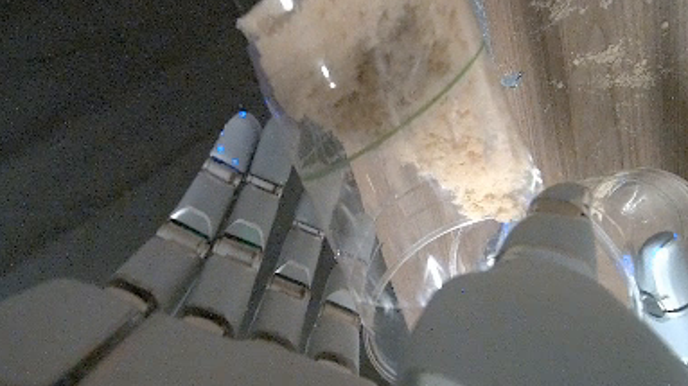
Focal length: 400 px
Input: In this image, which is closer: pixel (121, 149) or the sugar cup near (392, 76)?
Output: the sugar cup near (392, 76)
Input: In this image, which is closer: pixel (476, 2) or pixel (441, 60)?
Output: pixel (441, 60)
Input: In this image, which is closer: pixel (160, 133) or pixel (552, 52)?
Output: pixel (552, 52)
Input: In this image, which is closer: pixel (512, 173) or pixel (252, 74)?
Output: pixel (512, 173)
Input: Determine the distance from pixel (160, 133) to the sugar cup near (392, 76). Answer in cm.
Output: 45.5 cm
